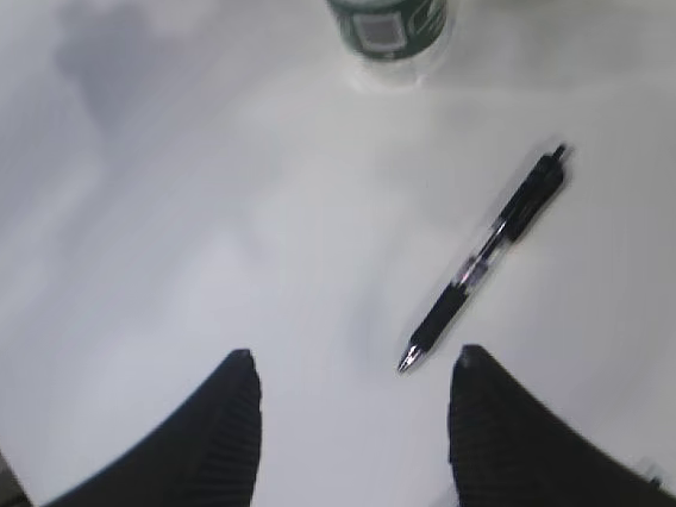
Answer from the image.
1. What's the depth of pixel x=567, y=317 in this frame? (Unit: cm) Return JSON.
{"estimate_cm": 29.1}
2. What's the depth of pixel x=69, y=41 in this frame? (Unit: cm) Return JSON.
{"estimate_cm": 39.7}
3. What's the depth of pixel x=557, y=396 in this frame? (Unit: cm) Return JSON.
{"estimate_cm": 28.5}
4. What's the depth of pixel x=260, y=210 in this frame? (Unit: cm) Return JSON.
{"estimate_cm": 34.1}
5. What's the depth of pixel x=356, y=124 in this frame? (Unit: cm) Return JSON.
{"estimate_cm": 33.6}
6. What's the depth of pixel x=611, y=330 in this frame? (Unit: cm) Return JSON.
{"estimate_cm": 28.5}
